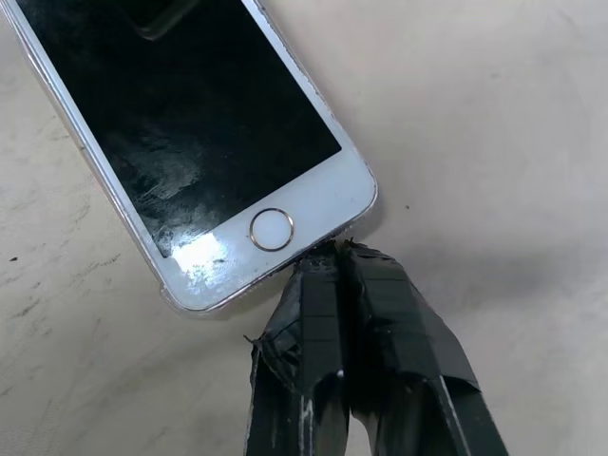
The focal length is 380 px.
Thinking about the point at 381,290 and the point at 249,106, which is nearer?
the point at 381,290

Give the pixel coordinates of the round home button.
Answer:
(272, 230)

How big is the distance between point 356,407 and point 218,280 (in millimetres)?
42

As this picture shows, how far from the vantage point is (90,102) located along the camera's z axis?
0.09 meters

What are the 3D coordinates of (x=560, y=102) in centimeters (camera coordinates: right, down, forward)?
(7.7, -3.7, 11.0)

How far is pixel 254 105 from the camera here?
0.10 meters

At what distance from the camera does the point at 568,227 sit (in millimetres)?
103

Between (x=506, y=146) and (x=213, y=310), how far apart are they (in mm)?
93

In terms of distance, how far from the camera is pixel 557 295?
10.0 cm

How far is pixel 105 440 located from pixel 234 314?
43 mm

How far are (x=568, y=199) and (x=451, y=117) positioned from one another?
40 mm

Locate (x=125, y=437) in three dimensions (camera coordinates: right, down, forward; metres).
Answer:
(-0.042, 0.051, 0.090)

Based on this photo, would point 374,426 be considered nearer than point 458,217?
Yes

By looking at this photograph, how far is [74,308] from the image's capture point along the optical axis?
0.10 m

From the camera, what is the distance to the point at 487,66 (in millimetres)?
110

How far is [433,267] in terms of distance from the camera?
3.93 inches

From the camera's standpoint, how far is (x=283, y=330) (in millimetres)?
65
